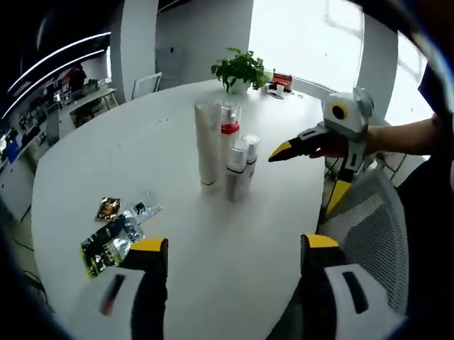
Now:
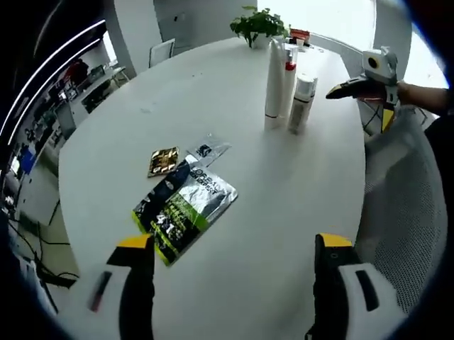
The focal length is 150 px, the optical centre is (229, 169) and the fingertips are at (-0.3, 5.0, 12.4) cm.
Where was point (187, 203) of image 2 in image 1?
[117, 252]
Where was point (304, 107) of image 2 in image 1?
[238, 177]
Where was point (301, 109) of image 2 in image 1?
[234, 179]
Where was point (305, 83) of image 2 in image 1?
[237, 152]
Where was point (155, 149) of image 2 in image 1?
[105, 196]
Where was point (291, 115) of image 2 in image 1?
[226, 183]
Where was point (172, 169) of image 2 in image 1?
[113, 219]
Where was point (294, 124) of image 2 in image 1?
[230, 192]
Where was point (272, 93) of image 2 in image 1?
[203, 161]
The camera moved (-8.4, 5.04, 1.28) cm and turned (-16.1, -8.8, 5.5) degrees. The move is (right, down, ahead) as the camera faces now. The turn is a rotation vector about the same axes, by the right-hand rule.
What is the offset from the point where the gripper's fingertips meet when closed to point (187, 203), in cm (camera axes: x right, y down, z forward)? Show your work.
In image 1: (117, 252)
Lens distortion: too large to triangulate
Estimated depth ~ 22.4 cm
Right of the camera ~ -6.7 cm
Down from the camera ~ 5.4 cm
From the fingertips = (right, down, depth) - fingertips = (-6.7, 5.4, 22.4) - (-0.3, 5.0, 12.4) = (-6.4, 0.4, 10.0) cm
Between the fingers? no
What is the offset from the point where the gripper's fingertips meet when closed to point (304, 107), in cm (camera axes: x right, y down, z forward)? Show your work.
In image 1: (238, 177)
Lens distortion: too large to triangulate
Estimated depth ~ 22.5 cm
Right of the camera ~ 13.2 cm
Down from the camera ~ -11.0 cm
From the fingertips = (right, down, depth) - fingertips = (13.2, -11.0, 22.5) - (-0.3, 5.0, 12.4) = (13.5, -16.0, 10.1) cm
Between the fingers? no
